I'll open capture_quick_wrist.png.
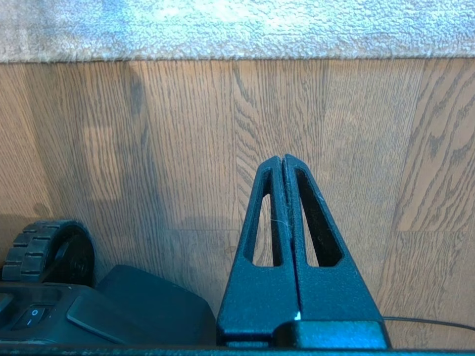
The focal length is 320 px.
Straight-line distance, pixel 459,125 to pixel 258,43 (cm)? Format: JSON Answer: {"result_cm": 30.0}
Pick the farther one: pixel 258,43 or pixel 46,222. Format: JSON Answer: {"result": "pixel 46,222"}
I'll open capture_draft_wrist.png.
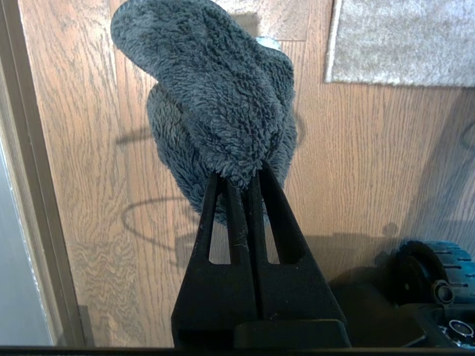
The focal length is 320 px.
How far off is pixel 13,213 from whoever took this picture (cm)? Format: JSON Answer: {"result_cm": 41.2}
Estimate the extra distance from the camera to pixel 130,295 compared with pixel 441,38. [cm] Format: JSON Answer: {"result_cm": 14.5}
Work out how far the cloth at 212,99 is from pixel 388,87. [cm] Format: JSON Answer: {"result_cm": 42.0}
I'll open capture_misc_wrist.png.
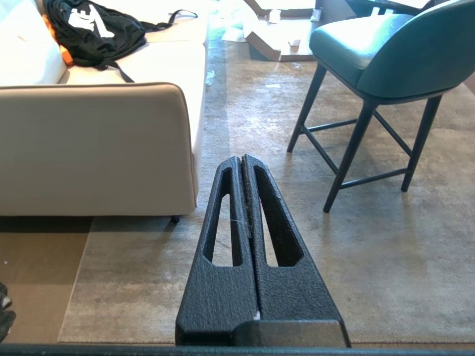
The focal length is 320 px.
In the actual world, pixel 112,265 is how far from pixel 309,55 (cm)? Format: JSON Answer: {"result_cm": 169.2}
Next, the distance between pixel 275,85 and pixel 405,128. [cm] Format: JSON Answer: {"result_cm": 72.5}
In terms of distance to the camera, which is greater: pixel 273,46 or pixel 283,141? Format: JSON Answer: {"result": "pixel 273,46"}
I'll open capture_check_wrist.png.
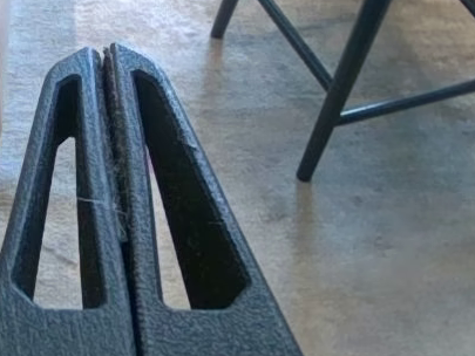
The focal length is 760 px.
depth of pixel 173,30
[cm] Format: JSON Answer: {"result_cm": 152.7}
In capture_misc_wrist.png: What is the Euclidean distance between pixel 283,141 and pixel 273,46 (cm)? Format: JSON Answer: {"result_cm": 79.6}
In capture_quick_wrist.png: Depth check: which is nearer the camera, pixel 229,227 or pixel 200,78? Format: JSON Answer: {"result": "pixel 200,78"}
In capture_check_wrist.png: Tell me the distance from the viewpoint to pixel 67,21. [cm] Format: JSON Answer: {"result_cm": 149.2}
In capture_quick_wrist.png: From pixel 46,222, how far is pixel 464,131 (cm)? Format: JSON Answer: {"result_cm": 62.3}
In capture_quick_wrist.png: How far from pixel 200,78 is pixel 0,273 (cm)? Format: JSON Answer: {"result_cm": 38.1}
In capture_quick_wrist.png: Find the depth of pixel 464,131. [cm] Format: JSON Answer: {"result_cm": 42.6}
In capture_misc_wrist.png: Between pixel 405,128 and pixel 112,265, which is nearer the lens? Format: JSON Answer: {"result": "pixel 112,265"}
